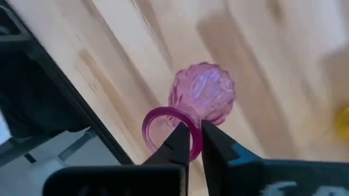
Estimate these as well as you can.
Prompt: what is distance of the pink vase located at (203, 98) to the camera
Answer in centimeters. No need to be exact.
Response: Estimated at 13 cm.

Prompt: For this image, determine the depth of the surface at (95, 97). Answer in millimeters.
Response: Approximately 248 mm.

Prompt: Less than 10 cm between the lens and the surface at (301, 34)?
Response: Nope.

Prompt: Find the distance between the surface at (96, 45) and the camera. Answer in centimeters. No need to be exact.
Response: Approximately 22 cm.

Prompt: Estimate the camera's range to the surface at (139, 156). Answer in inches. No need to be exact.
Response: Looks like 11 in.

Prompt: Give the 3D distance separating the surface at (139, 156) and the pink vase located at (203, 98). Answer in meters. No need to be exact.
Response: About 0.19 m.

